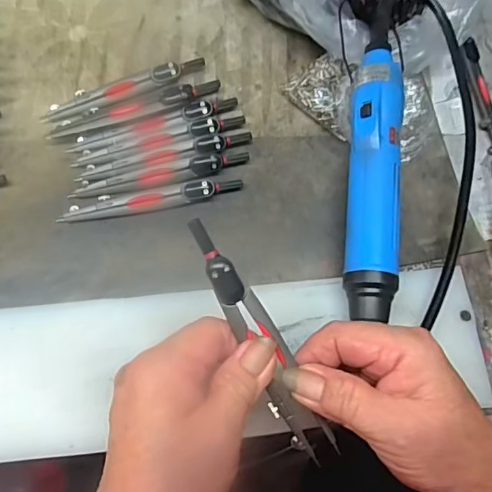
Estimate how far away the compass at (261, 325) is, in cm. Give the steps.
Edges: (192, 218), (316, 461)
Actual span ≈ 13.1 cm
Span in pixels = √((316 − 192)² + (461 − 218)²) = 273 px
Focal length ≈ 500 px
Depth = focal length × actual span ÷ span in pixels = 500 × 13.1 ÷ 273 = 24.0 cm
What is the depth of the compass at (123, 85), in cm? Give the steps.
Edges: (44, 116), (204, 61)
Actual span ≈ 13.2 cm
Span in pixels = √((204 − 44)² + (116 − 61)²) = 169 px
Depth = focal length × actual span ÷ span in pixels = 500 × 13.2 ÷ 169 = 39.1 cm
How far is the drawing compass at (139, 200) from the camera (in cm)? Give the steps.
Edges: (58, 220), (242, 182)
Actual span ≈ 13.4 cm
Span in pixels = √((242 − 58)² + (220 − 182)²) = 188 px
Depth = focal length × actual span ÷ span in pixels = 500 × 13.4 ÷ 188 = 35.6 cm
